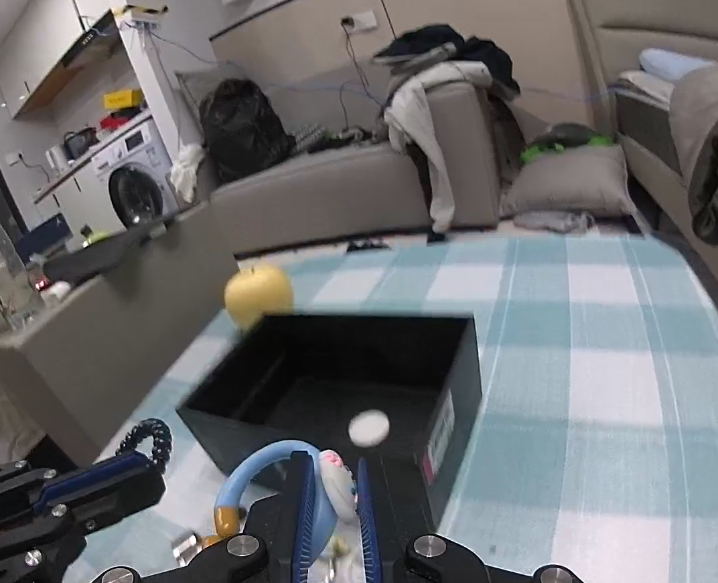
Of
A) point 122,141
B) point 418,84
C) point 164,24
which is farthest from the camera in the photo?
point 122,141

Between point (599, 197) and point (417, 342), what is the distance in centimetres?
121.1

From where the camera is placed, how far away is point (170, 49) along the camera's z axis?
1698 millimetres

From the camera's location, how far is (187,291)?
0.541m

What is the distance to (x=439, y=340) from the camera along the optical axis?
27.9 centimetres

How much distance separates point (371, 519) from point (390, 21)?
6.962 ft

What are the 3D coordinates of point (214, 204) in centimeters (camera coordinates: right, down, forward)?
(-61.4, -39.2, 168.6)

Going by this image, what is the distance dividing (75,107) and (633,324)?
11.961ft

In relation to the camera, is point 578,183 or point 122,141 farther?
point 122,141

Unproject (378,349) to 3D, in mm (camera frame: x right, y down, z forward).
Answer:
(15, 43, 306)

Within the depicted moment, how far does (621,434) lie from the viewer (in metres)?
0.218

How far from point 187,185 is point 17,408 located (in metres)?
1.244

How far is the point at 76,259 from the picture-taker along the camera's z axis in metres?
0.475

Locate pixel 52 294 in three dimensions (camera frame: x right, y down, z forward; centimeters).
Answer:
(-36.8, -1.2, 40.0)

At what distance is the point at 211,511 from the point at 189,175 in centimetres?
164.4

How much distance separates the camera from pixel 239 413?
297mm

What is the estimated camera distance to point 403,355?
0.980ft

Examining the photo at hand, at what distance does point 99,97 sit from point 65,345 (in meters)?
2.959

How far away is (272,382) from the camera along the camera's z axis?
1.089 feet

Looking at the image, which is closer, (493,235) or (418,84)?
(418,84)

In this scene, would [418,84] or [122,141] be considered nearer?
[418,84]

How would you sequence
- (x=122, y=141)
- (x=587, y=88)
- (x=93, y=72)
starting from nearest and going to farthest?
(x=587, y=88) → (x=122, y=141) → (x=93, y=72)

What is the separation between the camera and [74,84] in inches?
93.49
